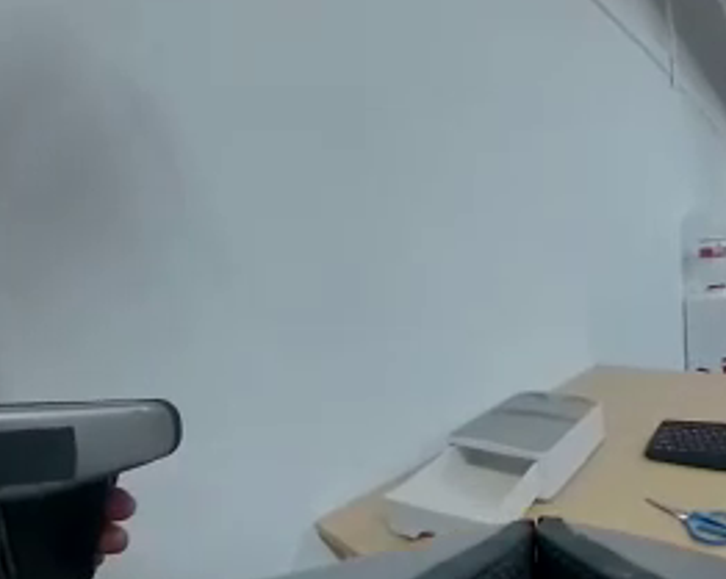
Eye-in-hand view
**Question:** In this picture, how far from the camera is pixel 541,178? In millimetres, please. Roughly is fine.
**Answer:** around 1037 millimetres

**Question:** Please estimate how far pixel 583,153 lies from pixel 586,95. In millimetres, please. Roughly is fine.
**Answer:** around 224 millimetres

**Question:** is pixel 369,186 further away than 400 millimetres from cam
Yes or no?
**Answer:** yes

**Question:** How far from pixel 369,186 is pixel 281,386? In millimetres, please. Roughly is fine.
**Answer:** around 361 millimetres

**Question:** Which is at less depth: pixel 450,469 or pixel 586,95?
**Answer:** pixel 450,469

